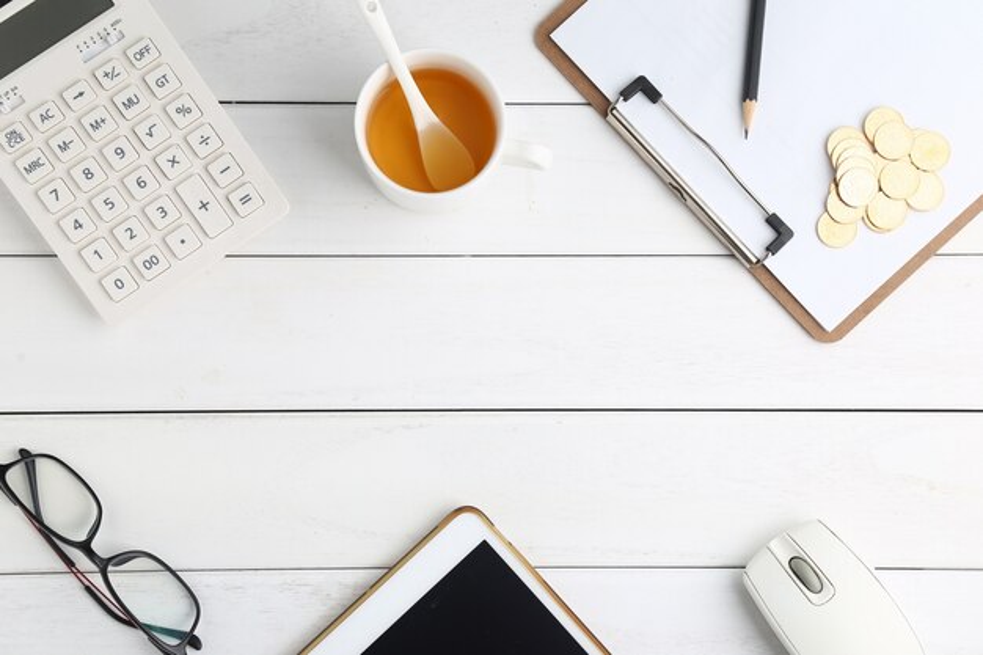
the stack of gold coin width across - 6.7 centimetres.
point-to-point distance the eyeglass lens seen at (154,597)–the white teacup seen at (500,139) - 30.0 centimetres.
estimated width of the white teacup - 7.8 centimetres.
